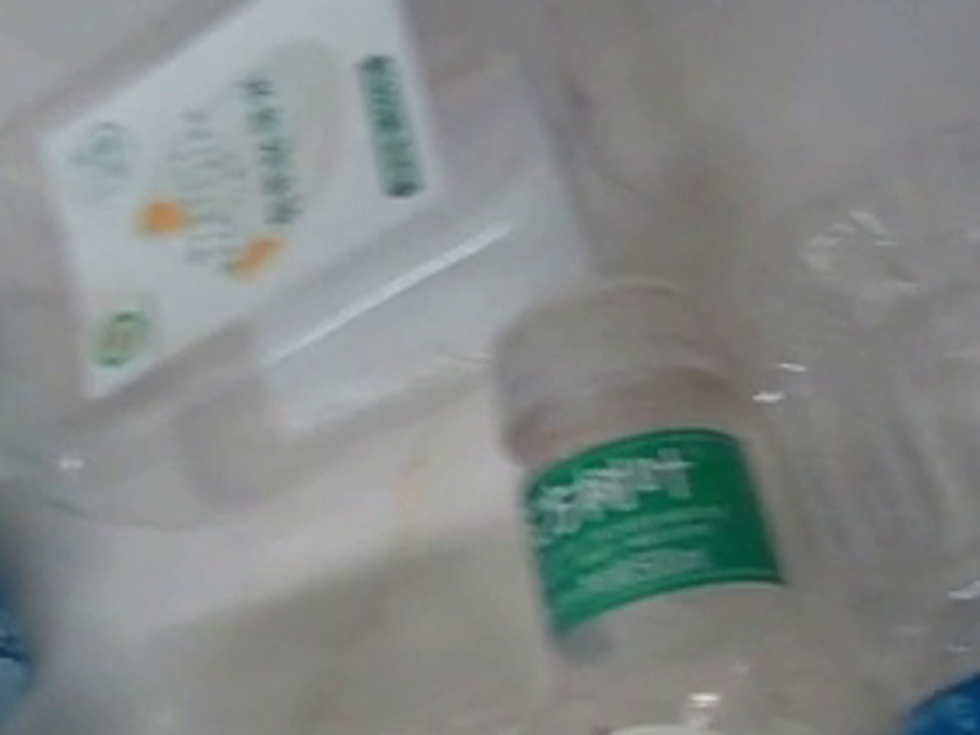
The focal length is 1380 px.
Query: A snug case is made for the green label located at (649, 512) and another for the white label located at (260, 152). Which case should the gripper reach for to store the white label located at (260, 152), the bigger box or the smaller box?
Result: The bigger box
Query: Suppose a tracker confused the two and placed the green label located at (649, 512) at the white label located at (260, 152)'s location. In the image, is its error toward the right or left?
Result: Left
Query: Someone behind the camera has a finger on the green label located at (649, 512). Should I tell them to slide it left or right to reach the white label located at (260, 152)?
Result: Left
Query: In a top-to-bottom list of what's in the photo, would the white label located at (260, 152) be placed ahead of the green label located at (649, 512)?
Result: Yes
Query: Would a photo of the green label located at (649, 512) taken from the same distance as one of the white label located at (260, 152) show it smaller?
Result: Yes
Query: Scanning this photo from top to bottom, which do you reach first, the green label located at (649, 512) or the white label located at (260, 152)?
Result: The white label
